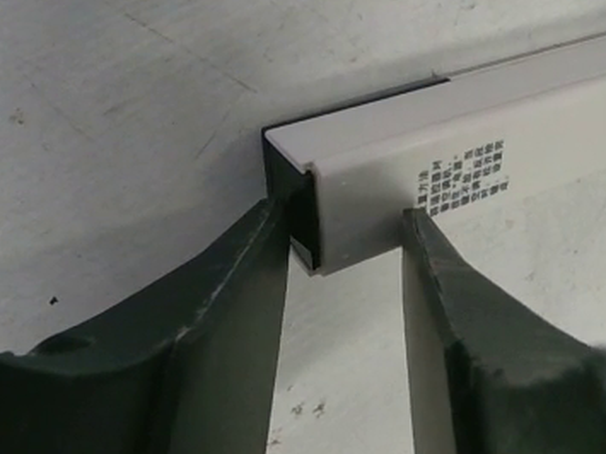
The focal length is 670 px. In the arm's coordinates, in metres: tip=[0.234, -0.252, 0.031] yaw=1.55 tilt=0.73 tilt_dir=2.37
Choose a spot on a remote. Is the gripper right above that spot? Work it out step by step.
Remote: at (557, 127)
Going straight down, the gripper lands at: (342, 219)
Gap right in the image ≈ 0.057 m
Gap up in the image ≈ 0.014 m
Image right, in the arm's axes = (cos(yaw), sin(yaw)) = (cos(1.55), sin(1.55)) = (0.021, 1.000)
Image up, in the arm's axes = (-sin(yaw), cos(yaw)) = (-1.000, 0.021)
Move = gap right × image right + gap up × image up = 0.057 × (0.021, 1.000) + 0.014 × (-1.000, 0.021) = (-0.013, 0.057) m
Goal = tip + move = (0.234, -0.252) + (-0.013, 0.057) = (0.221, -0.195) m
Length of the move = √((-0.013)² + 0.057²) = 0.058 m
Lined up (within 0.02 m)? 0.058 ≥ 0.02, so no
